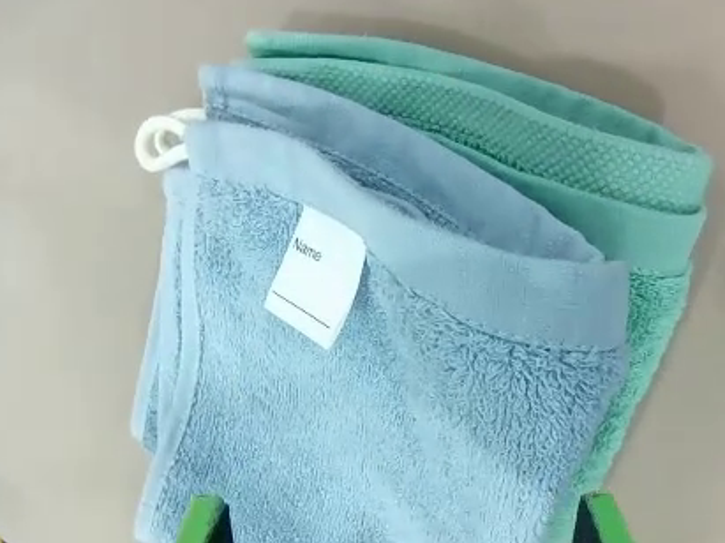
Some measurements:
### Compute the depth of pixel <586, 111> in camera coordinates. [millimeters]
It's 191 millimeters away.

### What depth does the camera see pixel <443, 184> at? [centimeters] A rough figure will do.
19 centimeters or so.

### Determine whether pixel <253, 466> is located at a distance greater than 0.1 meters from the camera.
Yes

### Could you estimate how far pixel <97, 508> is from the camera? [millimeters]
It's about 359 millimeters away.

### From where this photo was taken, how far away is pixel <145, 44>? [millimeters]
Around 249 millimeters.

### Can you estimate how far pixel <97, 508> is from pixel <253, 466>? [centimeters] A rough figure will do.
Approximately 20 centimeters.

